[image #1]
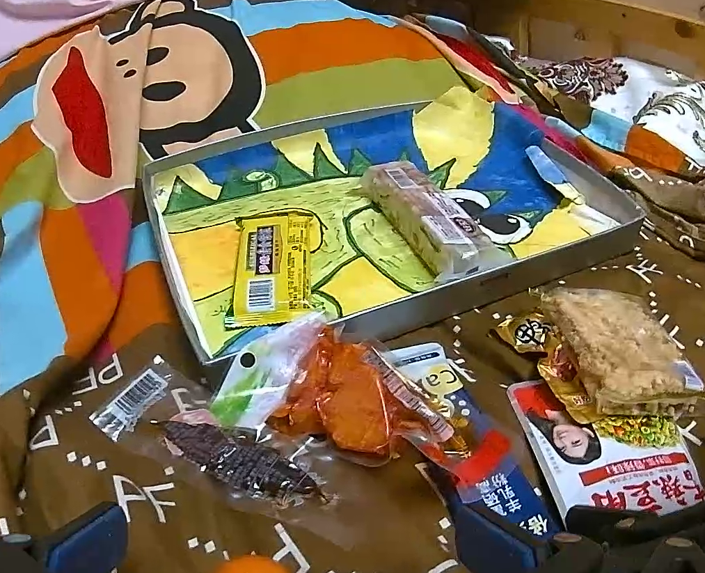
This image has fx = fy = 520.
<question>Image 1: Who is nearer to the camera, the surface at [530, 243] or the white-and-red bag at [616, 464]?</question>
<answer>white-and-red bag at [616, 464]</answer>
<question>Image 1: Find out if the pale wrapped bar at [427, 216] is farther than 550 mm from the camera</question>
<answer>no</answer>
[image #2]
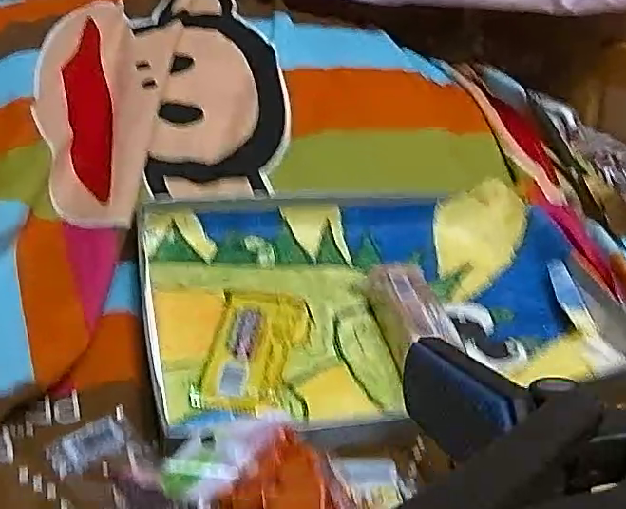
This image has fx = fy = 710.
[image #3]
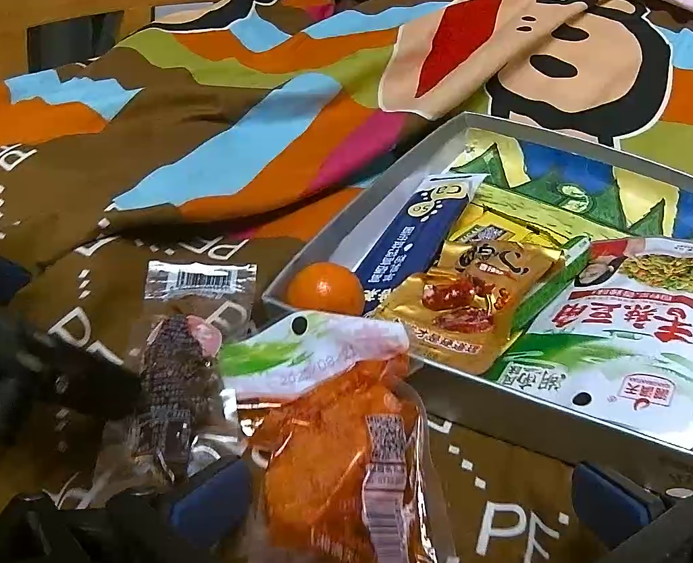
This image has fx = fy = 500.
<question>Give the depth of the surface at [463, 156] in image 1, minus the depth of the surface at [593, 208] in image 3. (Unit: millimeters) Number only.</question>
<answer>163</answer>
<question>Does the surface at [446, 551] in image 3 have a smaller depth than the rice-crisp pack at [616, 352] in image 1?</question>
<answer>yes</answer>
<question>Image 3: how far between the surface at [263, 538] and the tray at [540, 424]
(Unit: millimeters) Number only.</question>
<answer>103</answer>
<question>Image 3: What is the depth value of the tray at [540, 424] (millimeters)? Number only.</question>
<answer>165</answer>
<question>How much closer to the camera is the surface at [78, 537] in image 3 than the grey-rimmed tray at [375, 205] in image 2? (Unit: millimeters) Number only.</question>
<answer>543</answer>
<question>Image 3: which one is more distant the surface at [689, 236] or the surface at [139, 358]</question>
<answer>surface at [689, 236]</answer>
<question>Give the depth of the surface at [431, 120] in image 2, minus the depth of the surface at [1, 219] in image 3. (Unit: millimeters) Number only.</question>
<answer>520</answer>
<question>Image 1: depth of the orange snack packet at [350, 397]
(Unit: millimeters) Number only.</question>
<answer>228</answer>
